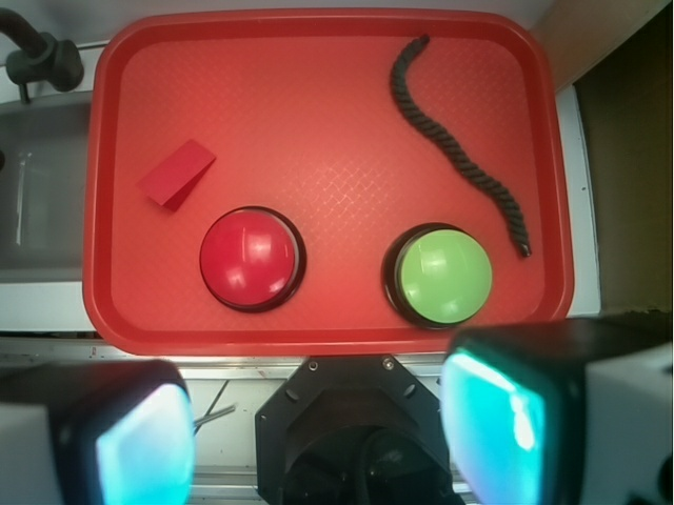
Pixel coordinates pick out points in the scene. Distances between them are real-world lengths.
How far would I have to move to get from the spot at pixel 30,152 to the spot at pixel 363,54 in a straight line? Looks like 0.340 m.
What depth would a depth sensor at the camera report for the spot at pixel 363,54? Its depth is about 0.318 m.
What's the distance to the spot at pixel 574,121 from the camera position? I'd say 0.320 m.
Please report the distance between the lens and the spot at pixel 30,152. It's roughly 0.320 m from the lens.
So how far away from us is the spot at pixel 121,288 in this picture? Approximately 0.297 m.
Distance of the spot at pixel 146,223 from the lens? 0.302 m.
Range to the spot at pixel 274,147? That's 0.308 m.
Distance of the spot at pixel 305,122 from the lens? It's roughly 0.311 m from the lens.
